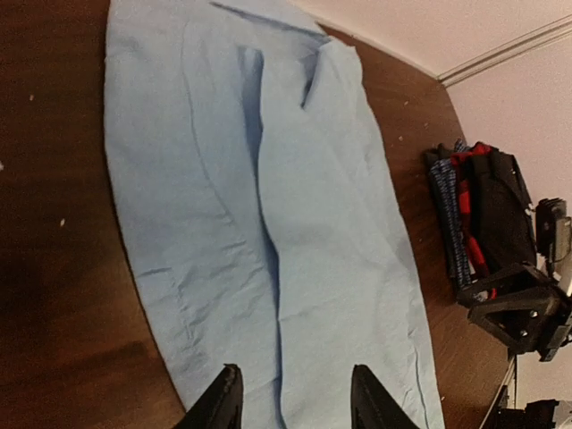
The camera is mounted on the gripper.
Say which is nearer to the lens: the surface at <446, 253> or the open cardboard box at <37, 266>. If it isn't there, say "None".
None
Checking: how far is the shirt at <269, 223> from my camera right now? If it isn't there, say "None".
Approximately 19.4 centimetres
Distance of the surface at <264, 179> from camera < 40 centimetres?
Yes
The surface at <206, 129> to the surface at <52, 197>, how far?
Approximately 10.4 centimetres
